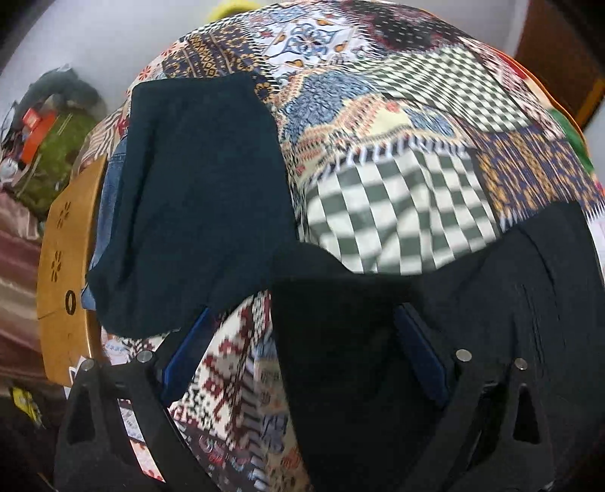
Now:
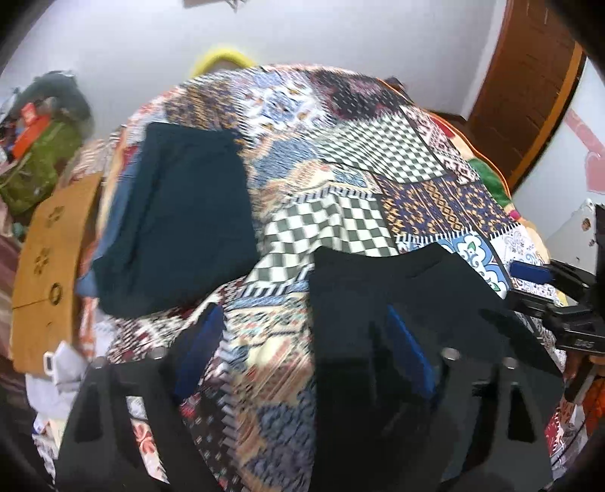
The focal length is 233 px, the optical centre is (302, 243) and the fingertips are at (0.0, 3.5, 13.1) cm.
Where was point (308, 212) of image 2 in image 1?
[375, 181]
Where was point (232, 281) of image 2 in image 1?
[262, 292]
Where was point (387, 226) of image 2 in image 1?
[488, 201]
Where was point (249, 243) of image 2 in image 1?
[285, 232]
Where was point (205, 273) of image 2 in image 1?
[225, 280]
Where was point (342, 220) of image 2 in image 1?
[431, 196]
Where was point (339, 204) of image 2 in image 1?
[426, 166]
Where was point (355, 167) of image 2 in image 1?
[431, 106]
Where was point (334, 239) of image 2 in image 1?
[420, 236]
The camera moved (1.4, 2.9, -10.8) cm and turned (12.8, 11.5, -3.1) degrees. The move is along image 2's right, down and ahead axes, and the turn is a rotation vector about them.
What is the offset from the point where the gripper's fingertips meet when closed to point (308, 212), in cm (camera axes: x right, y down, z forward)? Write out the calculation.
Same point in image 1: (375, 181)
Lens distortion: too large to triangulate
Estimated depth ≈ 26.3 cm
Right of the camera = (x − centre x) × depth / focal length = (308 − 302) × 26.3 / 233 = 0.7 cm
Down from the camera = (y − centre y) × depth / focal length = (212 − 243) × 26.3 / 233 = -3.5 cm
From the fingertips = (right, down, depth) − fingertips = (0.7, -3.5, 26.3) − (0.0, 3.5, 13.1) = (0.7, -7.0, 13.2) cm
Between the fingers? no
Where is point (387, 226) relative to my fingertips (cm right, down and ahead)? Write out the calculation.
Same point in image 1: (488, 201)
Lens distortion: too large to triangulate
Estimated depth ≈ 27.7 cm
Right of the camera ≈ 10.5 cm
Down from the camera ≈ -2.1 cm
From the fingertips = (right, down, depth) − fingertips = (10.5, -2.1, 27.7) − (0.0, 3.5, 13.1) = (10.5, -5.6, 14.6) cm
Between the fingers? no
